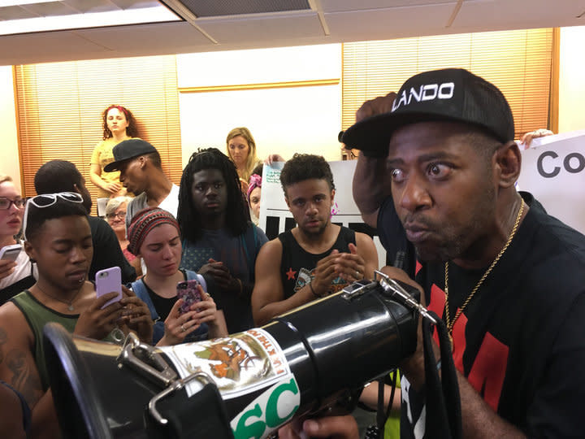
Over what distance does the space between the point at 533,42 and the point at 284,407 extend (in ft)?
19.1

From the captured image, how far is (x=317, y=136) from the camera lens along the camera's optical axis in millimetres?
5602

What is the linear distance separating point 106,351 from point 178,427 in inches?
6.4

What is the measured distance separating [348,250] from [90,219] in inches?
47.5

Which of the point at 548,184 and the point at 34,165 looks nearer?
the point at 548,184

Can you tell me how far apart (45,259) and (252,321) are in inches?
39.2

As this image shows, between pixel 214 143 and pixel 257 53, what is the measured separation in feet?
4.27

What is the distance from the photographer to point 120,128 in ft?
19.0

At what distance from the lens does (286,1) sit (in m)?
2.79

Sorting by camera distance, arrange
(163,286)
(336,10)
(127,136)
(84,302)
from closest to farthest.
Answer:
(84,302), (163,286), (336,10), (127,136)

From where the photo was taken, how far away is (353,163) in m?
2.79

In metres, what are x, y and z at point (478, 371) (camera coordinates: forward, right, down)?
(0.90, 0.38, 0.31)

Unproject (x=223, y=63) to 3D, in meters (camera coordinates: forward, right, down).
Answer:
(5.75, -0.91, -2.06)

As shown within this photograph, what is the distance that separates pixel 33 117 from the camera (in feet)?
20.8

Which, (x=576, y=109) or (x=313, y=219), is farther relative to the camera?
(x=576, y=109)

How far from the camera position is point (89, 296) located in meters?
1.47

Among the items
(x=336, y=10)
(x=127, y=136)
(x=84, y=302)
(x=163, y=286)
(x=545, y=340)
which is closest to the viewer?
(x=545, y=340)

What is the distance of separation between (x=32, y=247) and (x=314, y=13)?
7.92 feet

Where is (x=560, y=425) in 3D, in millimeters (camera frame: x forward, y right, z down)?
(695, 426, 328)

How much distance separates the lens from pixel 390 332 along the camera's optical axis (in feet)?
2.40

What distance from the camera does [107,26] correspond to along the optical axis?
3199 mm

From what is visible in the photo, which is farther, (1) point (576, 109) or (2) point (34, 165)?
(2) point (34, 165)

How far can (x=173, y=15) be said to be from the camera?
10.0 ft
